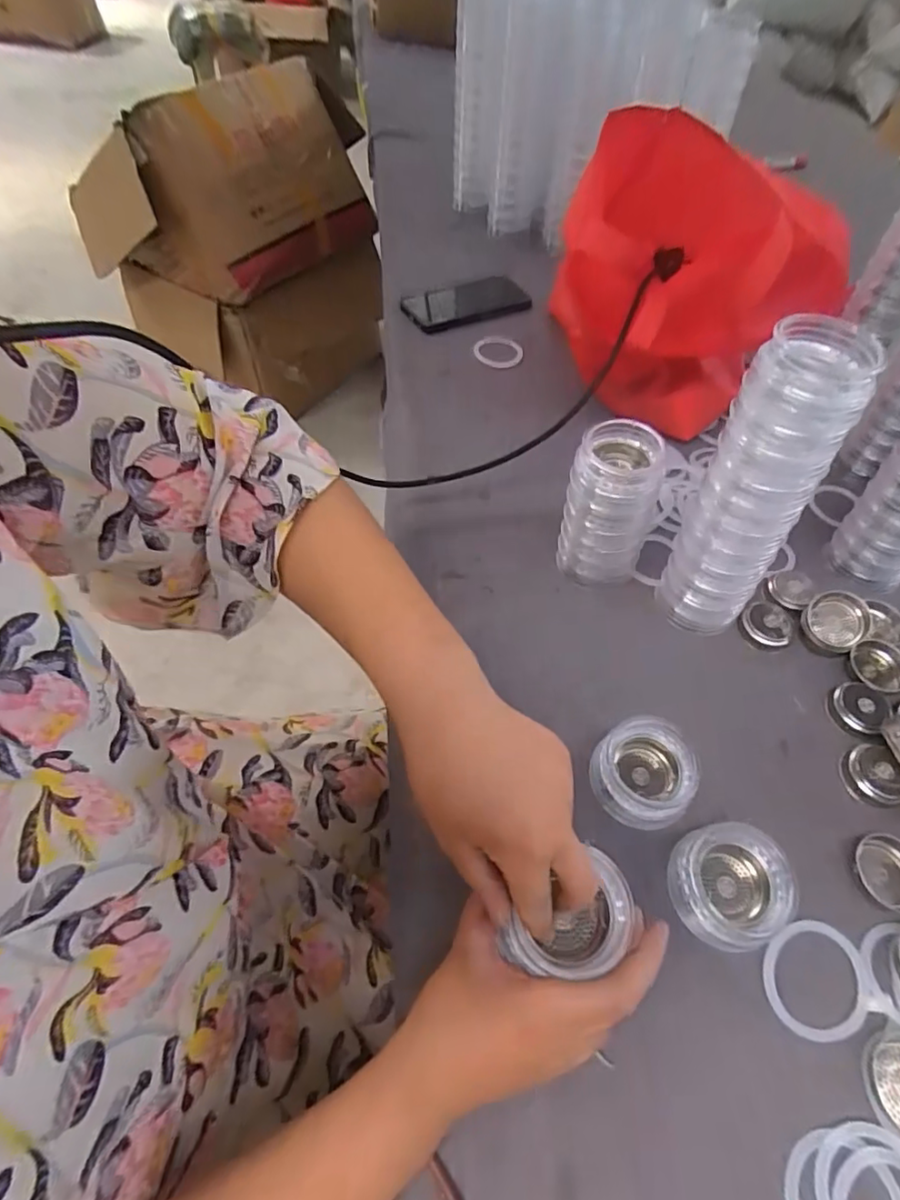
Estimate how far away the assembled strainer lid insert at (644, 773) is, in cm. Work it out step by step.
Edges: (646, 716), (646, 831)
True span ≈ 7.5 cm
Span in pixels = 831 − 716 = 115 px
Focal length ≈ 570 px
Distance from the camera = focal length × true span / span in pixels = 570 × 7.5 / 115 = 37.2 cm
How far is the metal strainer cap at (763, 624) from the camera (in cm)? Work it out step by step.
Edges: (738, 625), (795, 625)
True span ≈ 4.7 cm
Span in pixels = 795 − 738 = 57 px
Distance from the camera = focal length × true span / span in pixels = 570 × 4.7 / 57 = 47.0 cm
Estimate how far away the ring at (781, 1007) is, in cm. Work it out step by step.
Edges: (816, 920), (816, 1044)
True span ≈ 7.0 cm
Span in pixels = 1044 − 920 = 124 px
Distance from the camera = focal length × true span / span in pixels = 570 × 7.0 / 124 = 32.2 cm
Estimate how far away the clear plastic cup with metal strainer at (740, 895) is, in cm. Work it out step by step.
Edges: (731, 821), (731, 952)
True span ≈ 7.9 cm
Span in pixels = 952 − 821 = 131 px
Distance from the camera = focal length × true span / span in pixels = 570 × 7.9 / 131 = 34.4 cm
